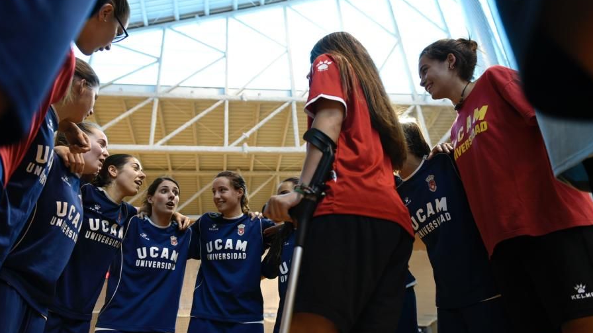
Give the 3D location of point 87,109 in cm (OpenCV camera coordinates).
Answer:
(-112, -30, 261)

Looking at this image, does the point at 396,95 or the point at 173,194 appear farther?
the point at 396,95

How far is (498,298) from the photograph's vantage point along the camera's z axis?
2.38m

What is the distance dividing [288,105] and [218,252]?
10.4 metres

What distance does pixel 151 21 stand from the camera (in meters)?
13.2

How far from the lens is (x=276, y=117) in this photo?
49.8 feet

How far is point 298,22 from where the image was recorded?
14106 millimetres

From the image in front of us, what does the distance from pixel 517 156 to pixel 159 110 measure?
43.9 ft

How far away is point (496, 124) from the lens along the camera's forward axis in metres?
2.24

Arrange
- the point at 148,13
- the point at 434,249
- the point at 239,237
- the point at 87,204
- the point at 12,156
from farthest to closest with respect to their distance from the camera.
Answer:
the point at 148,13, the point at 239,237, the point at 87,204, the point at 434,249, the point at 12,156

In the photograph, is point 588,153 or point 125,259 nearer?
point 588,153

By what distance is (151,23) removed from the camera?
13.2 m

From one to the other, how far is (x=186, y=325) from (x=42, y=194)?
752 centimetres

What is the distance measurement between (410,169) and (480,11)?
124 centimetres

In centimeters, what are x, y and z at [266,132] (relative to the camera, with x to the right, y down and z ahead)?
(-98, -111, 1581)

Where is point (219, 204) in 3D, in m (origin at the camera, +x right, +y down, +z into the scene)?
(-0.70, 0.35, 4.42)

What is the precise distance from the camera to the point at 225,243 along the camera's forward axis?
4.11m

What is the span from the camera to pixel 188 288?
979 centimetres

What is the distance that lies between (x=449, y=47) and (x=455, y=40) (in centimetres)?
11

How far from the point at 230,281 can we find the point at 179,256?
1.58ft

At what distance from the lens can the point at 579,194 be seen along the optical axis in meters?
1.96

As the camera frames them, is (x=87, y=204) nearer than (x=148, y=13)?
Yes

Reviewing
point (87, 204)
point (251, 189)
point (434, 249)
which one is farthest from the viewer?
point (251, 189)
